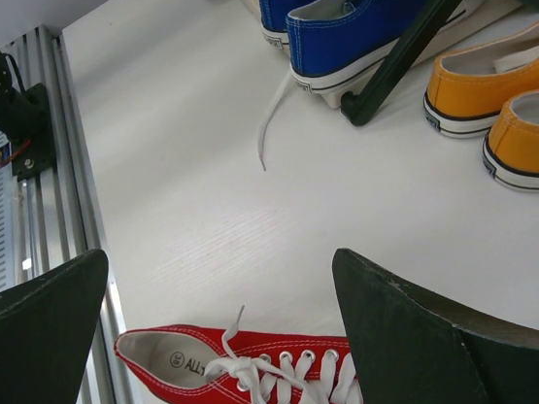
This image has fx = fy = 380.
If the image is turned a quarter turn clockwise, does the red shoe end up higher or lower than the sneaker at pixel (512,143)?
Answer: higher
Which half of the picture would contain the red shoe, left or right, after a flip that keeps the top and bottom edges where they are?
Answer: right
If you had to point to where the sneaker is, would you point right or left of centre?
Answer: right
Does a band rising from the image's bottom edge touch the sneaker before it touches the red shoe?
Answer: no
